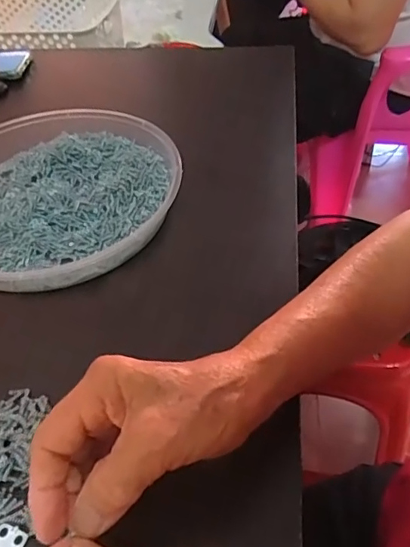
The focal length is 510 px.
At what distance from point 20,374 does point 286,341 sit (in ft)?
0.662

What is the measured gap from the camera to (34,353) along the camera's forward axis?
384mm

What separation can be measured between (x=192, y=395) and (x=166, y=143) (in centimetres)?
31.2

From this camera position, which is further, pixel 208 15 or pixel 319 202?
pixel 319 202

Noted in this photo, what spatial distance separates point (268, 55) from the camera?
0.670 m

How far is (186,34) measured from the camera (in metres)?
0.965

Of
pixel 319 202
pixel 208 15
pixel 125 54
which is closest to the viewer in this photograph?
pixel 125 54

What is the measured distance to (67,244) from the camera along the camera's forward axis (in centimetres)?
44.0

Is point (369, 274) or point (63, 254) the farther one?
point (63, 254)

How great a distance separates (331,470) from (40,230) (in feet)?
2.820

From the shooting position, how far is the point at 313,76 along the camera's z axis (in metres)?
1.024

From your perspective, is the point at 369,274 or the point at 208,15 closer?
the point at 369,274

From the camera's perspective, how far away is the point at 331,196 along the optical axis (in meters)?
1.290

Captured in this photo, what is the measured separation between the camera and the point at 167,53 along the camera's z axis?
27.21 inches

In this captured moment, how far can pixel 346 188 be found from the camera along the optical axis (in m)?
1.272

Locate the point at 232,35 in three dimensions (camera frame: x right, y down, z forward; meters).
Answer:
(0.081, -0.712, 1.498)

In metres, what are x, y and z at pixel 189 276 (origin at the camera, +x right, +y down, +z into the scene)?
(-0.012, 0.003, 0.427)

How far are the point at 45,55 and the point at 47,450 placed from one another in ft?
2.062

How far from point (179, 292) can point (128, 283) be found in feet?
0.137

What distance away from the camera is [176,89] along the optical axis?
0.698m

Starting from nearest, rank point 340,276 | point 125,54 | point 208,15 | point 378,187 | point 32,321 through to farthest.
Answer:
1. point 340,276
2. point 32,321
3. point 125,54
4. point 208,15
5. point 378,187

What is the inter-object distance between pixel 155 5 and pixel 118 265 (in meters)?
0.892

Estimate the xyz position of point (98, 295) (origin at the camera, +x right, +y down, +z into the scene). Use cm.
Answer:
(-8.4, 1.7, 41.2)
